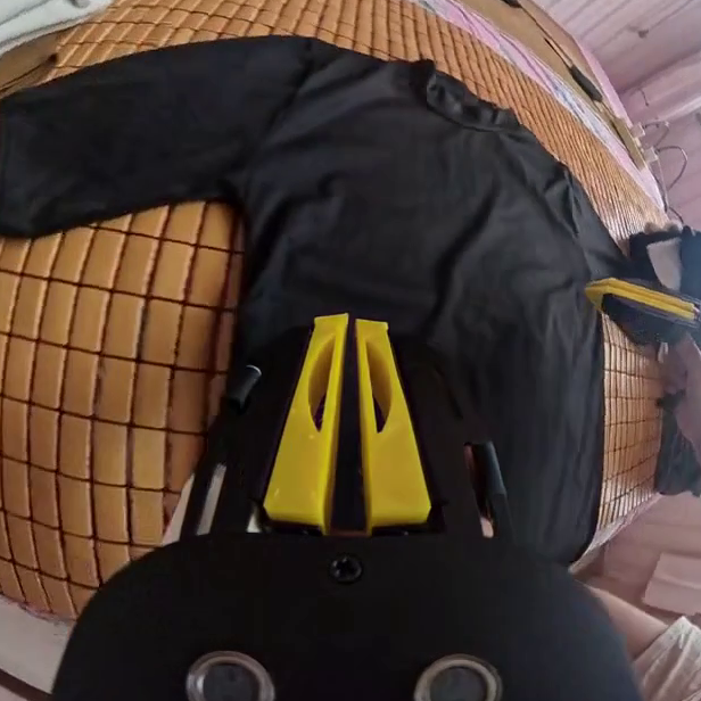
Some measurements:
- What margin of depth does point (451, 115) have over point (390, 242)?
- Approx. 5.2 cm
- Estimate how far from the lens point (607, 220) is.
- Approx. 48.6 cm
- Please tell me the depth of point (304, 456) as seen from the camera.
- Approx. 7.4 cm
